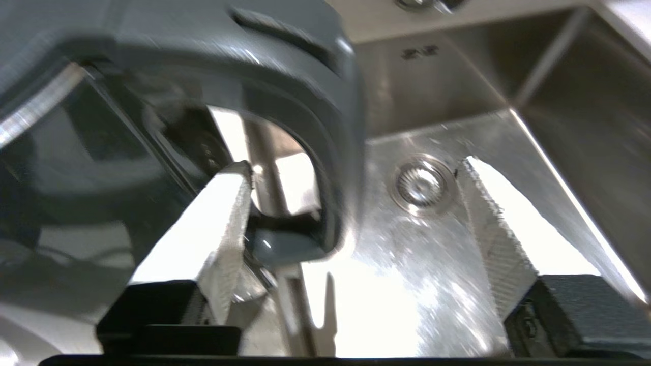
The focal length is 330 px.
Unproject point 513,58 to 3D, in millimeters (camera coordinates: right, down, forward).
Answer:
(292, -201, 508)

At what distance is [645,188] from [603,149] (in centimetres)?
7.5

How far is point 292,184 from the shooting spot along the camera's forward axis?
53.2cm

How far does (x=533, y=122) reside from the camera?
59.2cm

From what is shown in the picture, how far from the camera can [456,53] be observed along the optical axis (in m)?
0.47

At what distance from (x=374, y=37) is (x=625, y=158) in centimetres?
39.1

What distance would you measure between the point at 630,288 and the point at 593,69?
1.069 feet

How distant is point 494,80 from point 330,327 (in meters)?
0.47

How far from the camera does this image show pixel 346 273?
1.586 ft

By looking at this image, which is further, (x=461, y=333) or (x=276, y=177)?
(x=276, y=177)

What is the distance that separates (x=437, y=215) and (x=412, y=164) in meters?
0.10

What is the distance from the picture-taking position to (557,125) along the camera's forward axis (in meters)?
0.55

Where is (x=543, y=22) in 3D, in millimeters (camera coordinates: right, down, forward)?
(308, -234, 460)

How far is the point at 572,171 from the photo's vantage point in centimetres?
54.0

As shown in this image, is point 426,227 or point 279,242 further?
point 426,227

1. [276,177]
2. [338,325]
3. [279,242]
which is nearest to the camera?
[279,242]

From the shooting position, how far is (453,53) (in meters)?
0.47

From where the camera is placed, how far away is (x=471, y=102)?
1.885 ft

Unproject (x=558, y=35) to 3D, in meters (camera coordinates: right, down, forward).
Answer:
(0.350, -0.229, 0.490)

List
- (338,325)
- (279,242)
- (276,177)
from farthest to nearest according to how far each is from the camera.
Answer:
(276,177), (338,325), (279,242)

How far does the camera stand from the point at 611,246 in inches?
19.74

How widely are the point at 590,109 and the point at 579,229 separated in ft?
0.61
